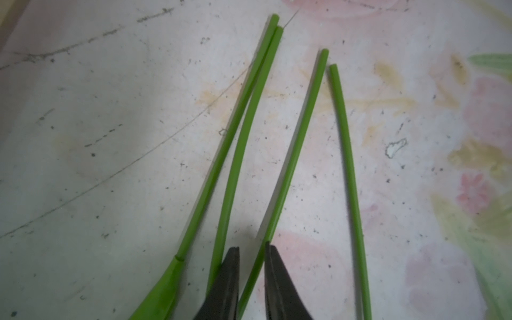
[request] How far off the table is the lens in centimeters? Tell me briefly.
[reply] The camera is 10.7 cm above the table.
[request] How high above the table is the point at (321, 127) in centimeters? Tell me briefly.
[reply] Relative to the table, the height of the point at (321, 127) is 0.0 cm.
